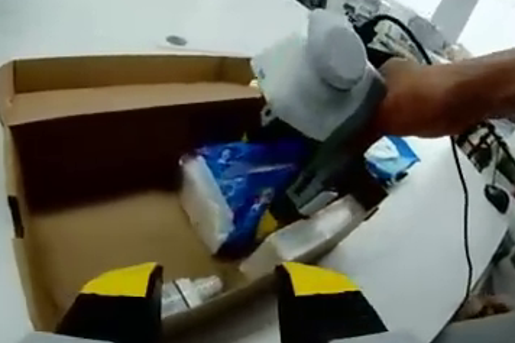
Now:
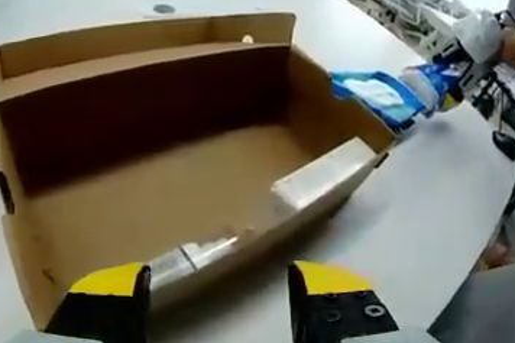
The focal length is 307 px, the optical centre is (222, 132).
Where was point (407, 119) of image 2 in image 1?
[400, 171]
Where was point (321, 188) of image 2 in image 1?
[312, 242]
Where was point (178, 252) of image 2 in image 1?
[173, 287]
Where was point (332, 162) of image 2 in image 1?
[323, 216]
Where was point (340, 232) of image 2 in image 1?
hidden
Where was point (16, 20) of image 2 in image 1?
[32, 33]
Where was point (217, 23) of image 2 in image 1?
[228, 64]
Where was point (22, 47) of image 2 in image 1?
[37, 65]
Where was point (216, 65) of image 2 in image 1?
[224, 112]
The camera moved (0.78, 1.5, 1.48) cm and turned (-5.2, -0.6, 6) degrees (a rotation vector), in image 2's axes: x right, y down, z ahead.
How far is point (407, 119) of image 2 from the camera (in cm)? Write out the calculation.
Same point in image 1: (400, 171)
Lens distortion: too large to triangulate
Depth by eye ≈ 36.6 cm
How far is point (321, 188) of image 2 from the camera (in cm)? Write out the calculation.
Same point in image 1: (312, 242)
Lens distortion: too large to triangulate
Depth by eye ≈ 21.1 cm
